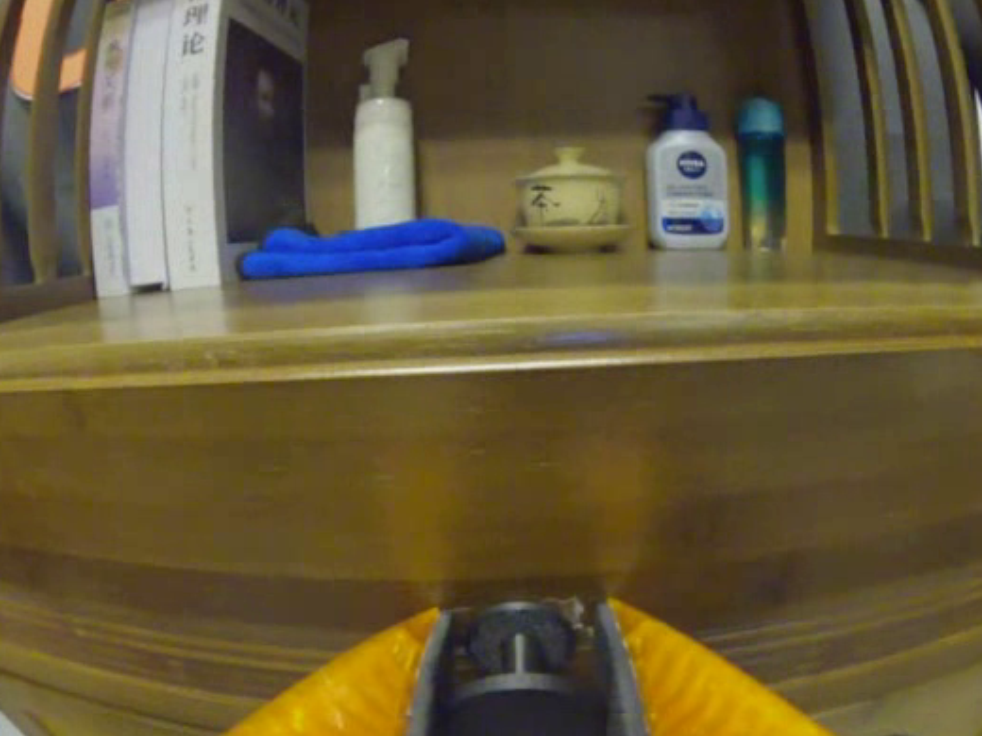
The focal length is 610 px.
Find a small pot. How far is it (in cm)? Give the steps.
Pixel: (569, 193)
Opposite edges: (518, 187), (620, 184)
Size in pixels = √((620 − 518)² + (187 − 184)²) = 102 px
Actual size ≈ 6.9 cm
Distance from the camera = focal length × actual size ÷ size in pixels = 610 × 6.9 ÷ 102 = 41.3 cm
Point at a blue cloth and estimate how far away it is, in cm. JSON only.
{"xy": [427, 240], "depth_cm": 33.1}
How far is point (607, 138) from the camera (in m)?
0.440
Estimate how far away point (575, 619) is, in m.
0.129
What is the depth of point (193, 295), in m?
0.258
